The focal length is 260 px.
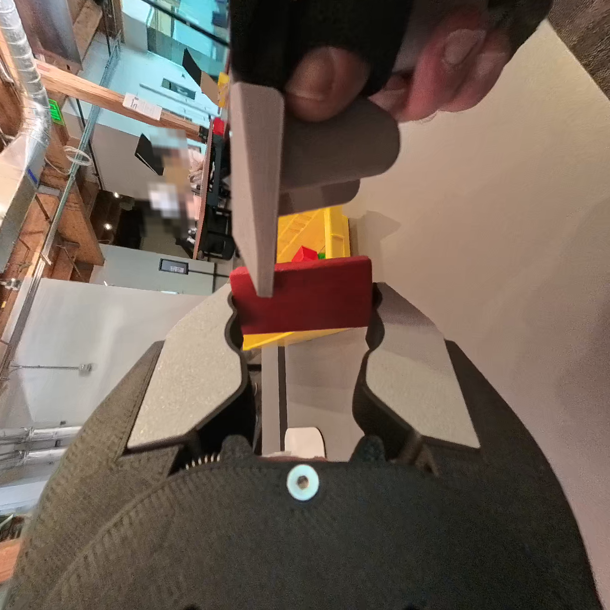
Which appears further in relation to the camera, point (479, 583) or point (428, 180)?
point (428, 180)

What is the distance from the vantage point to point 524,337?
7.65 inches

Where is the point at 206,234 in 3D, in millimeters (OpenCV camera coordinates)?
(-936, -672, 2443)

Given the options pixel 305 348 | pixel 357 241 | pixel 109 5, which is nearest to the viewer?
pixel 357 241

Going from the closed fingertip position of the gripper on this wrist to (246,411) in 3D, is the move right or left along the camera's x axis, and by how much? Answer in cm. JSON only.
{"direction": "left", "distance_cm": 1.7}

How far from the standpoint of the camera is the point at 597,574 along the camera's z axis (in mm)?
150

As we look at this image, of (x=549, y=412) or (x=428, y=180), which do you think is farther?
(x=428, y=180)

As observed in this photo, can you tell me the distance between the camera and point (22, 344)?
3.575 metres

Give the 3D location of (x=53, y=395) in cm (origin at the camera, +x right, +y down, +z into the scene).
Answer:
(-347.8, 125.0, 354.0)

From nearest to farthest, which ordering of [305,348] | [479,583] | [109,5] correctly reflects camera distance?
[479,583]
[305,348]
[109,5]

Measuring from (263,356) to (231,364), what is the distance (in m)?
0.705

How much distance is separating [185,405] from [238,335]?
1.54 inches

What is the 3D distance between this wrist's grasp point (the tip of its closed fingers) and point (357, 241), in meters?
0.286

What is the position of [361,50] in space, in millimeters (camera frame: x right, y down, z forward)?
(17, -76, 76)

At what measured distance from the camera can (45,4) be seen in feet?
9.019

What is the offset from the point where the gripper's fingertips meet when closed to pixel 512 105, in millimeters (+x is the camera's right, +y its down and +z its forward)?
(178, -160, 76)

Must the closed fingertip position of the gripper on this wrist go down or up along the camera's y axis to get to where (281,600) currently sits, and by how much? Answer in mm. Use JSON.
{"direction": "down", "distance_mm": 53}

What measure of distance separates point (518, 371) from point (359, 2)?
0.236 metres

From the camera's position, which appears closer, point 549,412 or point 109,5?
point 549,412

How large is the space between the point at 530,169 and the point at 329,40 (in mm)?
217

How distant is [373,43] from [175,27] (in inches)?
289.12

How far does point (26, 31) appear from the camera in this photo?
2.987 meters

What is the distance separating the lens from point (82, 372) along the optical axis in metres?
3.756

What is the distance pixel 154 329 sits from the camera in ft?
14.333

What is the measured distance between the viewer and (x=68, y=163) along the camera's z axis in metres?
4.298

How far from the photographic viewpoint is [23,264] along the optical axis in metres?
3.269

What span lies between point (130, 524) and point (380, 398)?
57 millimetres
